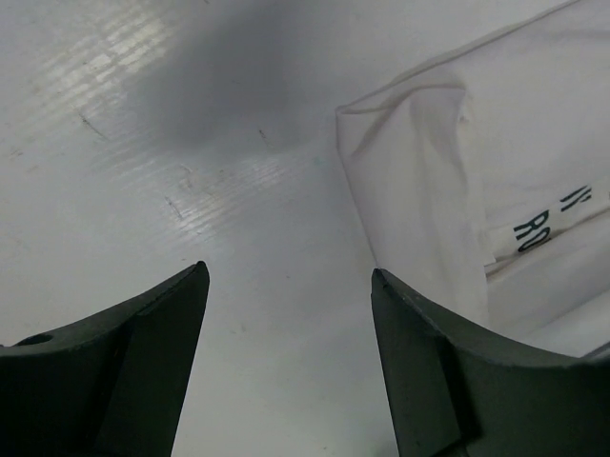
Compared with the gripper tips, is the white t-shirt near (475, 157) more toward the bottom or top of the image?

The white t-shirt near (475, 157) is closer to the top edge than the gripper tips.

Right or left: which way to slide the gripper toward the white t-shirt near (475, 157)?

Pretty sure it's right.

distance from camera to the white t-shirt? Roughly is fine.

It's roughly 24 cm from the lens.

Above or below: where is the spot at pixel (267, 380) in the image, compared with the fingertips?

The spot at pixel (267, 380) appears below the fingertips in the image.

